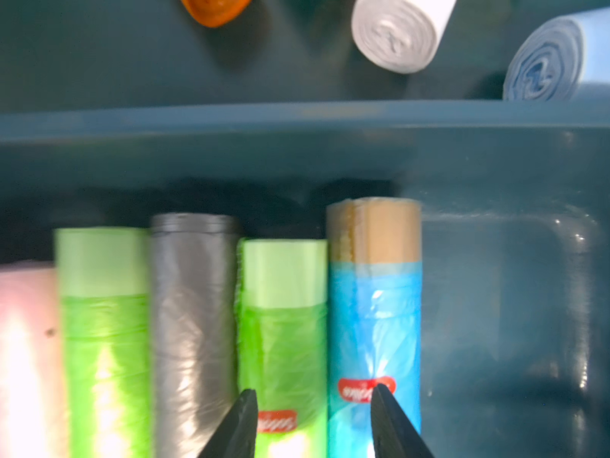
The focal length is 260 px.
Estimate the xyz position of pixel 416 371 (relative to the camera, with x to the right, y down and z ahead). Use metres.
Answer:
(0.051, 0.061, 0.112)

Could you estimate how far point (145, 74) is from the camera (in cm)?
14.8

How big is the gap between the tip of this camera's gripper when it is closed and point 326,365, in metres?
0.020

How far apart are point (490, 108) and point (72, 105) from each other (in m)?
0.198

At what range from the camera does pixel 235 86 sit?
0.148 m

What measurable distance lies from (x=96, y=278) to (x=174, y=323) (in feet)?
0.129

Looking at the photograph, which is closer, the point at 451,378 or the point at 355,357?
the point at 355,357

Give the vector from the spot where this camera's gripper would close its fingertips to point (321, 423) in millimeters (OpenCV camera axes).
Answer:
(5, 23, 15)

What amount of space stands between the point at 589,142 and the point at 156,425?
0.625 ft

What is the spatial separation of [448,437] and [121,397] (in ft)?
0.595

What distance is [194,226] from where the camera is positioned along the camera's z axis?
106 mm

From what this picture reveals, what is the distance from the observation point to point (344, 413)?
105 millimetres

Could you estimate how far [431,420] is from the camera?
14.8 cm

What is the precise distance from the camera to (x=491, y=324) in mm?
148

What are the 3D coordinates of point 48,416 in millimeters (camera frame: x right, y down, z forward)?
(-116, 79, 113)

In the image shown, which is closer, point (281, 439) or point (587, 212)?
point (281, 439)

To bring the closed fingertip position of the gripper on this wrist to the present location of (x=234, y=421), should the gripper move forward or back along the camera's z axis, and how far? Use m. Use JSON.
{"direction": "back", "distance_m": 0.021}

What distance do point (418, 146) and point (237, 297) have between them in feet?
0.293

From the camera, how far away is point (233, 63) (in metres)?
0.148

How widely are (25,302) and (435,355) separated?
0.674ft

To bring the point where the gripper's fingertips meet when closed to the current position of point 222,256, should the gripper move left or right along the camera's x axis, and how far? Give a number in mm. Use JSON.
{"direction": "left", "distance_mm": 38}

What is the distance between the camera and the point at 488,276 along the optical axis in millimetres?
147

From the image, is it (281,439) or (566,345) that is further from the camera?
(566,345)

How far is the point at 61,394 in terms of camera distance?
0.372 ft

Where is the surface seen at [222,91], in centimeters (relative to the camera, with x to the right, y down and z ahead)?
(-4.6, -7.1, 14.8)
